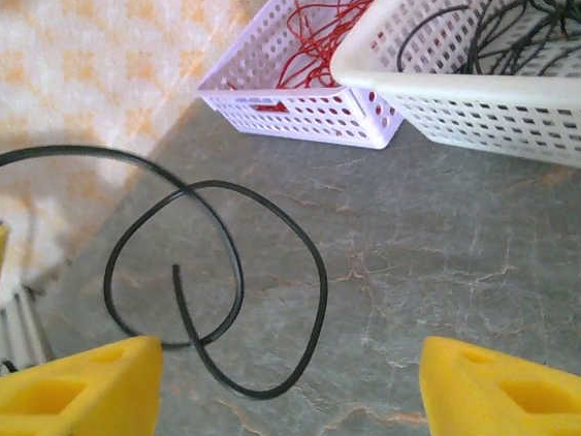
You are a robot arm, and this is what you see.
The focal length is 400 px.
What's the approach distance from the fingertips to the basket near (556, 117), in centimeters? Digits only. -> 13.6
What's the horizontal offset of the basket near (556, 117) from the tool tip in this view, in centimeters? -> right by 13.6
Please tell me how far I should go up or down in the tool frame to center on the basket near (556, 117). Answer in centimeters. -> up by 2.3
